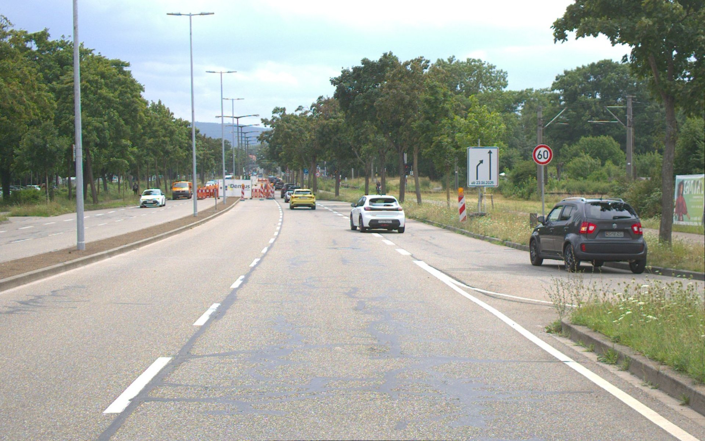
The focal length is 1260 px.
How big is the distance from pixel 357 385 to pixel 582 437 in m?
2.51

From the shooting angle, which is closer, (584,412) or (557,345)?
(584,412)

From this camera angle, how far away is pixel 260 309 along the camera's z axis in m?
16.7

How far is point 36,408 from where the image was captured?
8.87 meters

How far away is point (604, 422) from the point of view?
28.2ft

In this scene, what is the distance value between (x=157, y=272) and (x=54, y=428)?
1577 cm

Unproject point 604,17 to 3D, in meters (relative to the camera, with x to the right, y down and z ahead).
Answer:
(5.71, -4.42, 28.24)

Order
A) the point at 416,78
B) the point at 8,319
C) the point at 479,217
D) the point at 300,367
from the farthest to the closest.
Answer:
the point at 416,78 > the point at 479,217 > the point at 8,319 > the point at 300,367

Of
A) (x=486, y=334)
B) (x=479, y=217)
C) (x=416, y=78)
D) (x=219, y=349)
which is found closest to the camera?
(x=219, y=349)

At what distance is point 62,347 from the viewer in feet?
40.5

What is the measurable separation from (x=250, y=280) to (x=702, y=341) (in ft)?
41.7

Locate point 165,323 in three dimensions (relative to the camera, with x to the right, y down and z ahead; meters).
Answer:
(-2.17, 1.25, 14.75)

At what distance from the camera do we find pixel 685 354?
10.3m

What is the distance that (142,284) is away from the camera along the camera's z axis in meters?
20.8

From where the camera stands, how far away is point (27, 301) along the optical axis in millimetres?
17437

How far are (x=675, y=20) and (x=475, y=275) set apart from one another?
7634mm

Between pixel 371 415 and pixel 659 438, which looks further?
pixel 371 415

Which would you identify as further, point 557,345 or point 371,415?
point 557,345

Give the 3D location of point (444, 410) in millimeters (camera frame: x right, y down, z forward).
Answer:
(670, 1379, 8983)

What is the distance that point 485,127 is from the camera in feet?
176

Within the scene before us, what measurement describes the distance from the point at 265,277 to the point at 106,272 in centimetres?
316

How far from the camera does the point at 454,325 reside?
14739 millimetres

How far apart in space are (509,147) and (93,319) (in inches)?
1453
